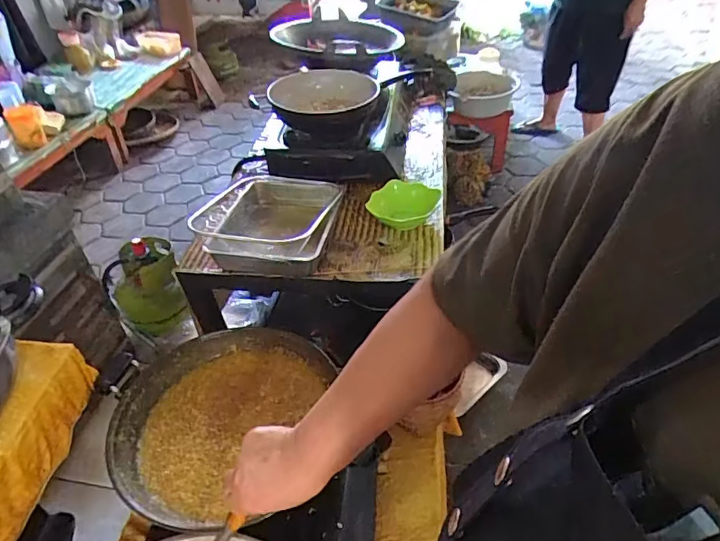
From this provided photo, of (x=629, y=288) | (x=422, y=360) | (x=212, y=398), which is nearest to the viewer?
(x=629, y=288)

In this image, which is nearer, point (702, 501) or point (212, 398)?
point (702, 501)

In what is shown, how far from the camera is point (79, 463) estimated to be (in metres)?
1.276

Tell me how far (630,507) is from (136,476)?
2.728 ft

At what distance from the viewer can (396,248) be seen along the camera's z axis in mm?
1173

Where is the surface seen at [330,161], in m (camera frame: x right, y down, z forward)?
(-0.082, -0.297, 1.349)

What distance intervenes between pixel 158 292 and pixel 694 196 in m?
1.542

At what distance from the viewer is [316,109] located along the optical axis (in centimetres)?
135.4

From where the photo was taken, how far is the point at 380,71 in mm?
1590

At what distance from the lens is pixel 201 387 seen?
965 millimetres

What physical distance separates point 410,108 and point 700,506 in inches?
64.26

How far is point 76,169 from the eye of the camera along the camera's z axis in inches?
94.49

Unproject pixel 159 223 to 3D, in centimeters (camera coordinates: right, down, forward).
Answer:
(-94.5, -22.0, 233.0)

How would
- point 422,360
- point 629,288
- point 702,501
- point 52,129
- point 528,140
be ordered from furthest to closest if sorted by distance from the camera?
point 528,140, point 52,129, point 422,360, point 629,288, point 702,501

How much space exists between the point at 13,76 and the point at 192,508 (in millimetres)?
2423

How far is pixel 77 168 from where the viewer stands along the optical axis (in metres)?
2.392

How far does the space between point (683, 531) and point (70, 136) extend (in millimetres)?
2726

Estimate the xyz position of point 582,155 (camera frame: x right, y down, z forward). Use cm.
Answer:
(11.6, -6.0, 25.9)

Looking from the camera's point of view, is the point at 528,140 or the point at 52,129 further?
the point at 528,140

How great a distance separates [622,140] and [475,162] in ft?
7.696

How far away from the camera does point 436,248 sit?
1.159 metres

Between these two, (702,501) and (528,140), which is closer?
(702,501)

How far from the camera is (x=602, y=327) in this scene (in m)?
0.225
